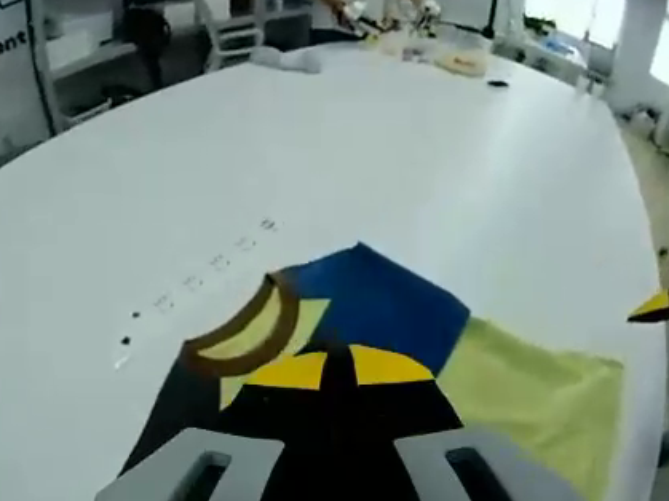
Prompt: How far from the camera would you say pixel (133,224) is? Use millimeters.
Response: 406 millimeters.

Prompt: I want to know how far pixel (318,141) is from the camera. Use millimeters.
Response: 590 millimeters.

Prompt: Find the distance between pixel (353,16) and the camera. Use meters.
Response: 1.02 meters.

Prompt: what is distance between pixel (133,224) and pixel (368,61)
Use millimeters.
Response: 939 millimeters.

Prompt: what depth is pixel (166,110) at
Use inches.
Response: 25 inches.

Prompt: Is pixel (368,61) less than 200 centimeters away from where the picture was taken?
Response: Yes.

